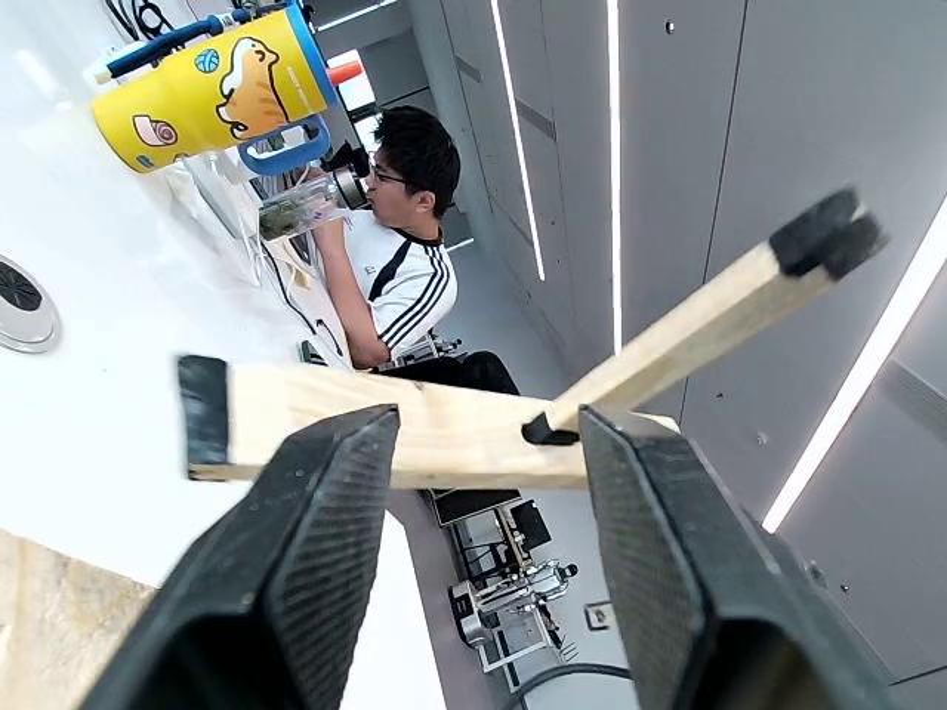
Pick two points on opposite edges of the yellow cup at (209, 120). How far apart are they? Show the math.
Actual size ≈ 20.9 cm
Edges: (122, 158), (326, 71)
Size in the image = sqrt((326 - 122)^2 + (158 - 71)^2) = 222 px
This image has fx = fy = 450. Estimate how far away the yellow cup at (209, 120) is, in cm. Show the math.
Distance from the camera = focal length * actual size / size in the image = 450 * 20.9 / 222 = 42.4 cm
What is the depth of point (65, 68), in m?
0.387
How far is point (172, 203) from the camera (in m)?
0.486
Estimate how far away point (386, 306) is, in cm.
112.1
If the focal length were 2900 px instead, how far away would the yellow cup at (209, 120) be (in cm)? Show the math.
Distance from the camera = focal length * actual size / size in the image = 2900 * 20.9 / 222 = 273.0 cm
